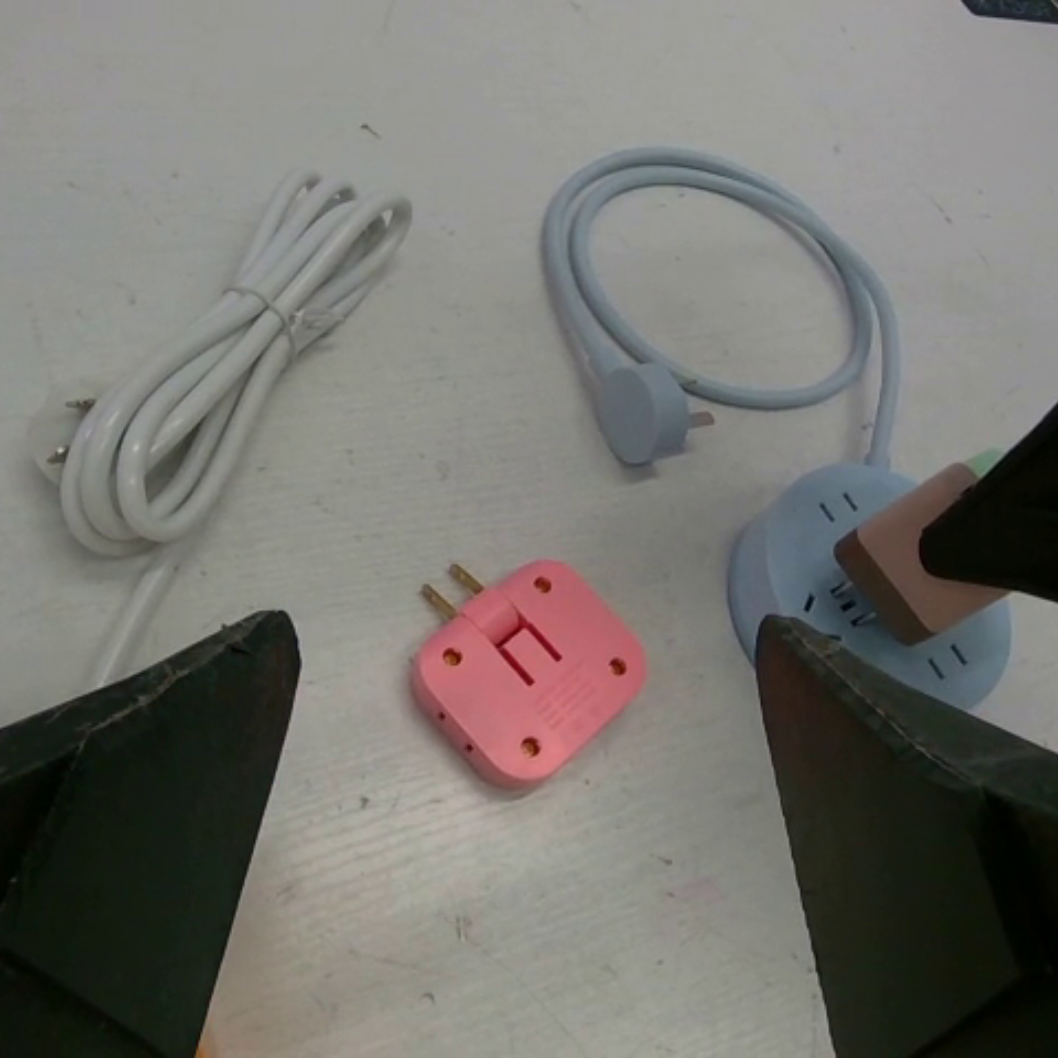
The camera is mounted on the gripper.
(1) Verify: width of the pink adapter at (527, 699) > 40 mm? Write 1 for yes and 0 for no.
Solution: 1
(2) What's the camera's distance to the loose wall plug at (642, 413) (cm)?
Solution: 31.8 cm
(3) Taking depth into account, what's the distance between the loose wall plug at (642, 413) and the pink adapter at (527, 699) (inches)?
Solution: 4.6 in
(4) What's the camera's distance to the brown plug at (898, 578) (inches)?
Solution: 10.4 in
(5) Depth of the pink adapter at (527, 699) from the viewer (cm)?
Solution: 26.4 cm
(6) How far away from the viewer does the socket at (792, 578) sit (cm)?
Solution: 29.8 cm
